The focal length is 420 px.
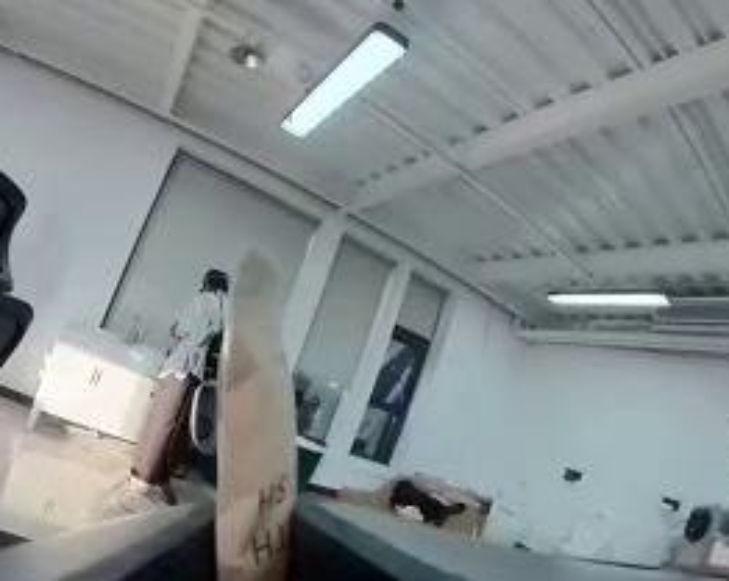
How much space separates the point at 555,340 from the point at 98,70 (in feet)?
18.356

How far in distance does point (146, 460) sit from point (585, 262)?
399.9cm

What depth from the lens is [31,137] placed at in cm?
261.2

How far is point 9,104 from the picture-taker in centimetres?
248.8

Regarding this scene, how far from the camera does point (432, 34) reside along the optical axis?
207.0 cm

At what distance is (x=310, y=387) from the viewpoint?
13.594 feet

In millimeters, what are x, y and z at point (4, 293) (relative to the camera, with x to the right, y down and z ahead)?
(-606, 2, 547)

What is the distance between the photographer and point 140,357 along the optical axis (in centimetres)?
272.9

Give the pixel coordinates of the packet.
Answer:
[251,479]

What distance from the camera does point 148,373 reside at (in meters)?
2.732

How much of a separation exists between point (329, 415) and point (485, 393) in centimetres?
206.0

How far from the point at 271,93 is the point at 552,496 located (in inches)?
196.10

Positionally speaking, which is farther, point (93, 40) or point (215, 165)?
point (215, 165)

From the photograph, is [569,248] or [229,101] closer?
[229,101]

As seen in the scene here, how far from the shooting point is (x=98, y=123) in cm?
294.1

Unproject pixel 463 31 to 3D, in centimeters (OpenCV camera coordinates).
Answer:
(54.9, -130.4, 200.1)

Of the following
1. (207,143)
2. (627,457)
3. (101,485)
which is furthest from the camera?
(627,457)

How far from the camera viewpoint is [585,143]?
2511 millimetres
